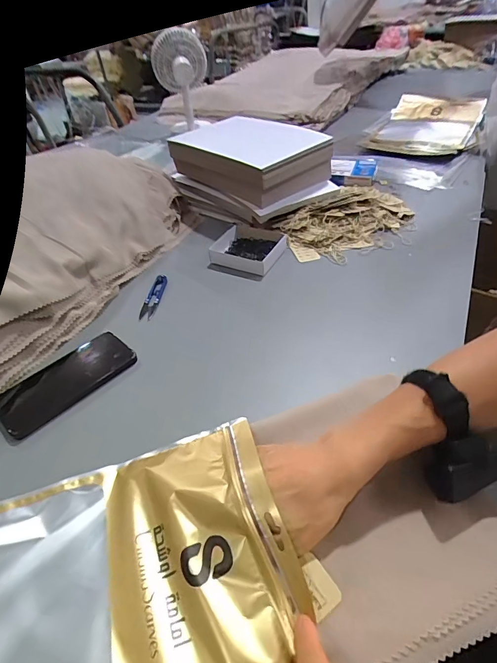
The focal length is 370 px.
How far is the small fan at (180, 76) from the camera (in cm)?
112.8
